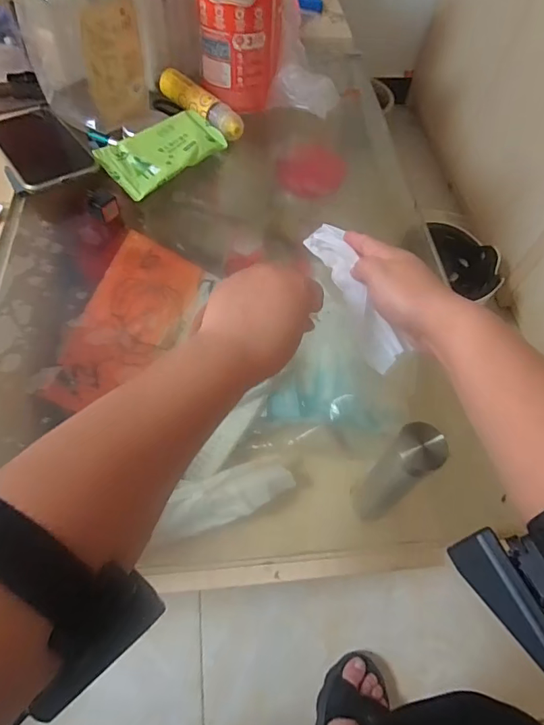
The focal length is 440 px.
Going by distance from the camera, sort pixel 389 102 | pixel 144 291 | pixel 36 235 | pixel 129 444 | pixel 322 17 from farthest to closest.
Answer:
pixel 389 102, pixel 322 17, pixel 144 291, pixel 36 235, pixel 129 444

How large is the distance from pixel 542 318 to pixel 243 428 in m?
0.752

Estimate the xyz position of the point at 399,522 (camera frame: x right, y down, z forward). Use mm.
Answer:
(135, 170, 469)

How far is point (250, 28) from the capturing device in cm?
47.2

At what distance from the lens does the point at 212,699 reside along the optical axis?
2.146ft

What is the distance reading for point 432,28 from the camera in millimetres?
1314

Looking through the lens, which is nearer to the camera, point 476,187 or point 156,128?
point 156,128

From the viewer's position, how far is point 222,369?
0.846ft

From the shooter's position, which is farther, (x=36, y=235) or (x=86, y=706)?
(x=86, y=706)

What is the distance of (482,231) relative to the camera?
44.04 inches

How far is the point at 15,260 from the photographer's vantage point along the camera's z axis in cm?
41.5

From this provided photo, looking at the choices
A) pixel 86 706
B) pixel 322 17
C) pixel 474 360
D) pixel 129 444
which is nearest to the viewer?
pixel 129 444

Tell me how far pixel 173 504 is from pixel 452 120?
4.163 ft

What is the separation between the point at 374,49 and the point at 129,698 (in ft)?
5.864

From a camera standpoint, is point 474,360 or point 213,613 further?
point 213,613

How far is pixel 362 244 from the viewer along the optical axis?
0.382 metres

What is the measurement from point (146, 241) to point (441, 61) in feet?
3.989

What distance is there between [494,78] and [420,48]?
1.683ft

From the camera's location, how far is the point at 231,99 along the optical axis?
1.750ft

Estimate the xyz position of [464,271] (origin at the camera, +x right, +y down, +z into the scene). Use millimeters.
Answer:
(456, -215, 1044)

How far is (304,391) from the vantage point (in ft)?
1.680

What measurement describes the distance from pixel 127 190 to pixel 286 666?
0.707 m

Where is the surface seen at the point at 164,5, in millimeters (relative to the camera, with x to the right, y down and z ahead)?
(-123, -407, 502)
